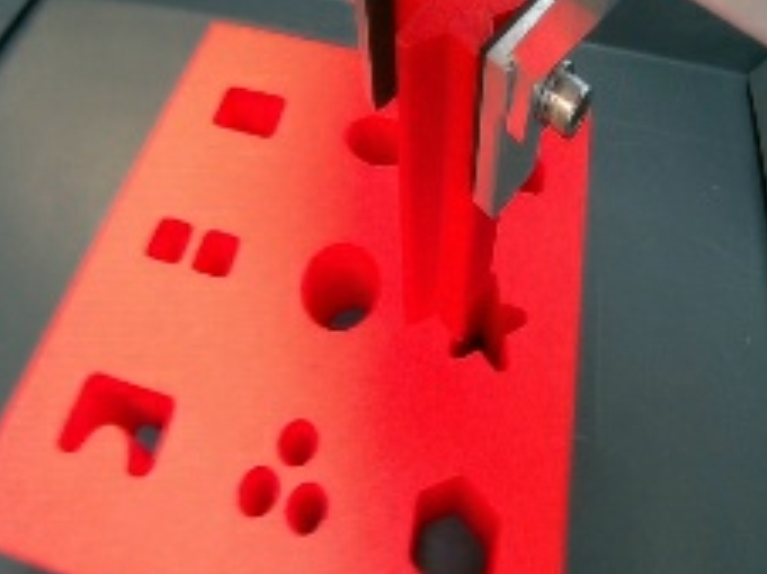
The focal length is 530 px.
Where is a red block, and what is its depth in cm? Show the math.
Position in the image: (231, 420)
Opposite edges: (78, 271), (569, 446)
Size in the image = √((569 − 78)² + (446 − 271)²) = 521 px
Real size ≈ 23.0 cm
Depth = focal length × real size / size in the image = 530 × 23.0 / 521 = 23.4 cm
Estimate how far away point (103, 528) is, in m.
0.199
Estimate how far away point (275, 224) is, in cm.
25.9
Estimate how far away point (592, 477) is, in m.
0.258
